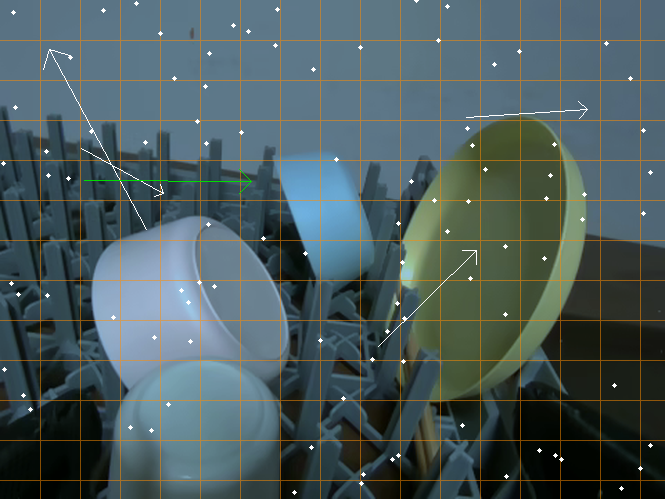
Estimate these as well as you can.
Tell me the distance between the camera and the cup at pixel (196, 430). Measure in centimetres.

around 15.1 centimetres

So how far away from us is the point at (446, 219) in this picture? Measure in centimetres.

around 36.1 centimetres

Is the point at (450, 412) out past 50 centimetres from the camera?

no

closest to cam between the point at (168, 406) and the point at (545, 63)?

the point at (168, 406)

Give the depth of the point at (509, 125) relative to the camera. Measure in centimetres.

around 28.8 centimetres

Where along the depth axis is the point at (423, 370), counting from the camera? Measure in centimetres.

around 23.2 centimetres

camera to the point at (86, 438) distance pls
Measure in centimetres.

around 9.0 centimetres

